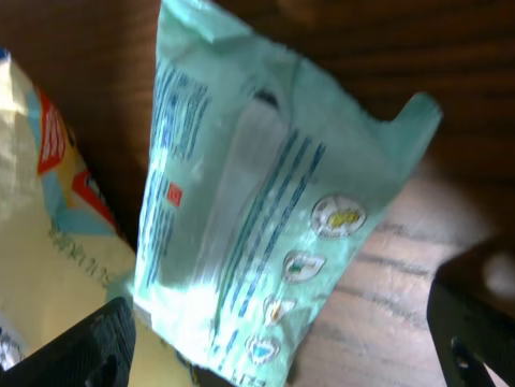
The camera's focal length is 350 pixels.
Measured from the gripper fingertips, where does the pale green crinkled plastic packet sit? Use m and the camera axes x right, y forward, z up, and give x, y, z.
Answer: 0.003, -0.016, 0.040
